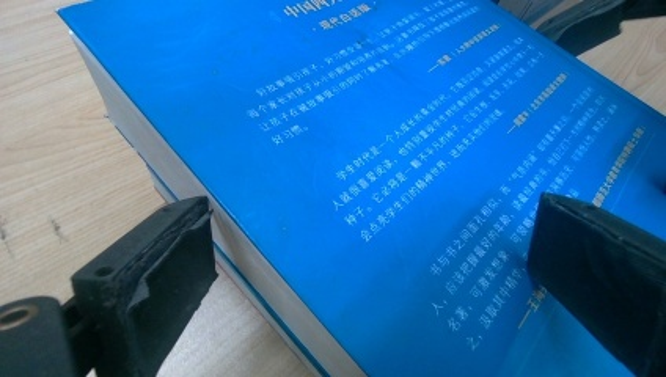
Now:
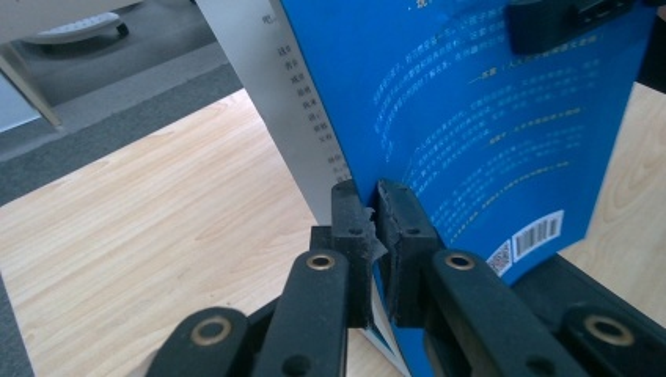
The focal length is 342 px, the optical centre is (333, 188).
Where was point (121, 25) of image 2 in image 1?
out of view
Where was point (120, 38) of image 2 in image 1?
out of view
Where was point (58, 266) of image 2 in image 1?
out of view
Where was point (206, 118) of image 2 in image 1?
out of view
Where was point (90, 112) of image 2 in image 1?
out of view
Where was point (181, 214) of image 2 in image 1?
out of view
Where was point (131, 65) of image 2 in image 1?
out of view
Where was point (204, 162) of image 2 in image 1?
out of view
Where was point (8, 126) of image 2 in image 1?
out of view
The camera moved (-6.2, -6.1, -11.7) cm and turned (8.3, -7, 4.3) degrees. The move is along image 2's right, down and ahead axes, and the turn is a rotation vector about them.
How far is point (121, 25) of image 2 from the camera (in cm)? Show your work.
In image 1: out of view, so can't triangulate
Depth by eye ≈ 167.0 cm
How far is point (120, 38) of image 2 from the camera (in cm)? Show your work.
In image 1: out of view, so can't triangulate
Depth by eye ≈ 165.7 cm
